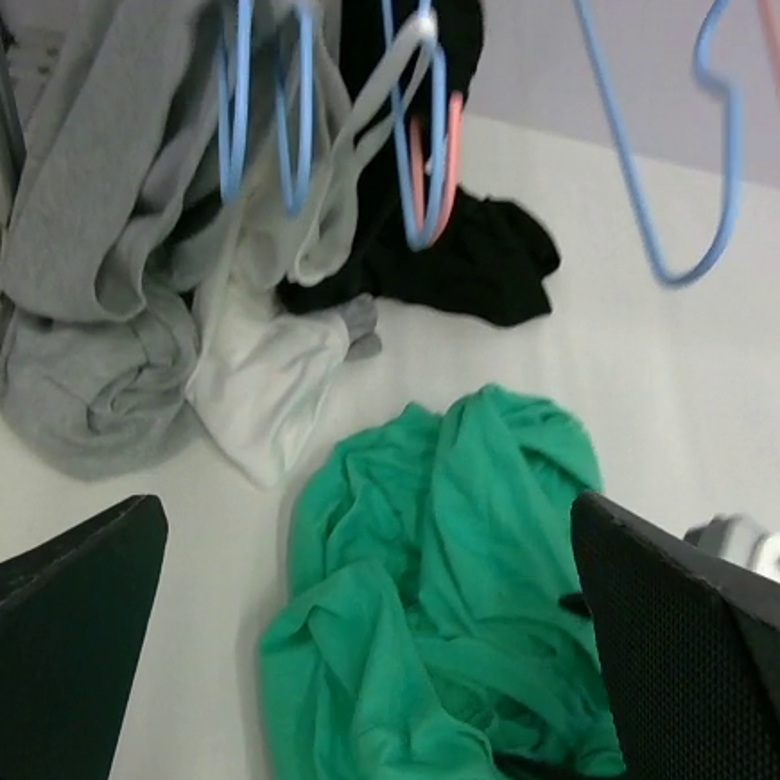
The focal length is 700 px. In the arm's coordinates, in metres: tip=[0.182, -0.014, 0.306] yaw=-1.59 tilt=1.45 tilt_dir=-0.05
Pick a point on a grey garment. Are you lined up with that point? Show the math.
Grey garment: at (90, 393)
Where the gripper would land if lowered vertically: (243, 731)
Offset right in the image ≈ -0.112 m
Offset up in the image ≈ 0.178 m
Image right, in the arm's axes = (cos(yaw), sin(yaw)) = (cos(-1.59), sin(-1.59)) = (-0.019, -1.000)
Image up, in the arm's axes = (-sin(yaw), cos(yaw)) = (1.000, -0.019)
Move = offset right × image right + offset up × image up = -0.112 × (-0.019, -1.000) + 0.178 × (1.000, -0.019) = (0.180, 0.109) m
New position = tip + move = (0.182, -0.014) + (0.180, 0.109) = (0.362, 0.095) m
Distance to move = √(0.180² + 0.109²) = 0.210 m
Lined up (within 0.02 m)? 0.210 ≥ 0.02, so no
